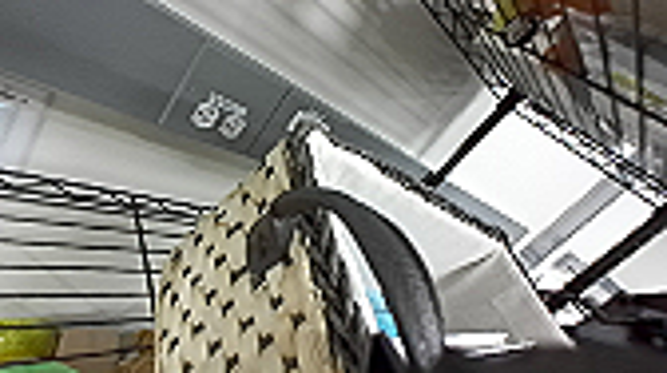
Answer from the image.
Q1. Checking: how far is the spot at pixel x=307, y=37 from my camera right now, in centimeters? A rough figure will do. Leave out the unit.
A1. 51

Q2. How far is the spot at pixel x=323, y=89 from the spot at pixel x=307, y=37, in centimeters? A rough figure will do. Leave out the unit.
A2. 9

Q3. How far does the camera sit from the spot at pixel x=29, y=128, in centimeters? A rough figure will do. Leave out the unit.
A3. 42

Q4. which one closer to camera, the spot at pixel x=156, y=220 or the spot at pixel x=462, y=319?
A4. spot at pixel x=462, y=319

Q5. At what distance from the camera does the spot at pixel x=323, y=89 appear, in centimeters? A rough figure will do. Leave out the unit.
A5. 58

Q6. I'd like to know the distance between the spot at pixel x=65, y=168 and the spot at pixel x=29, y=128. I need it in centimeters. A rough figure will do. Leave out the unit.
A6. 7

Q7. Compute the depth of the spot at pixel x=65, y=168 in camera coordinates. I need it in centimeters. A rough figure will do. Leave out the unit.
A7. 47

